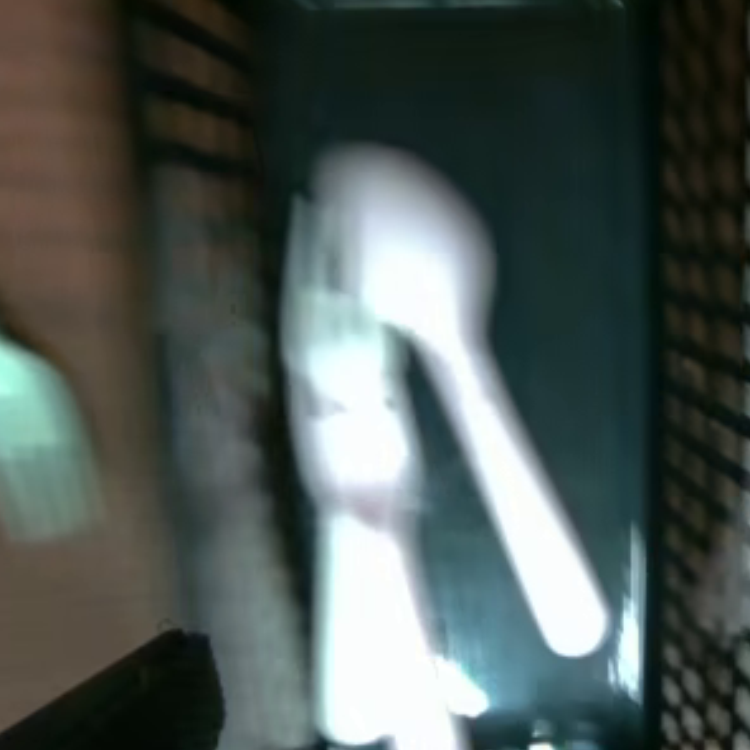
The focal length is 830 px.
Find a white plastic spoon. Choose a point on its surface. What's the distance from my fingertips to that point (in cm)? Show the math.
Where the fingertips would meet: at (493, 677), depth ~ 9.5 cm
White plastic spoon: at (421, 231), depth ~ 21.6 cm
Ahead = object depth - fingertip depth = 21.6 - 9.5 = 12.1 cm
Right of the fingertips ~ -2.0 cm
Down from the fingertips ~ -7.4 cm
Distance = sqrt(ahead**2 + right**2 + down**2) = sqrt(12.1**2 + (-2.0)**2 + (-7.4)**2) = 14.3 cm
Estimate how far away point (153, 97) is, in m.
0.150
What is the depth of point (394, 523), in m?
0.231
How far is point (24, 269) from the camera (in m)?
0.215
